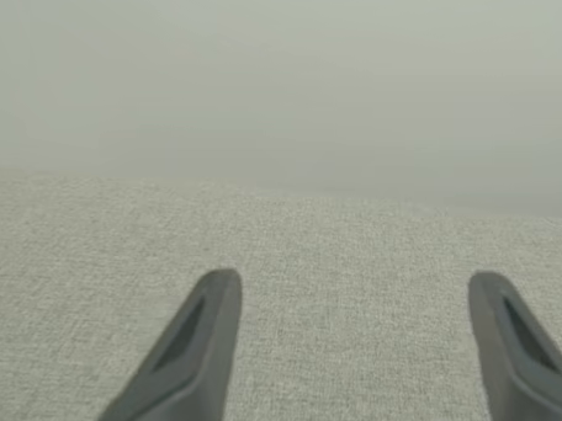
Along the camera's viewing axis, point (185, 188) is 40.1 centimetres out.
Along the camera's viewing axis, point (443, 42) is 60.7 centimetres out.
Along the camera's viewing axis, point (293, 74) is 65.5 centimetres out.
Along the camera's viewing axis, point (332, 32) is 62.6 centimetres out.
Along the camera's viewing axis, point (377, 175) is 69.2 centimetres out.
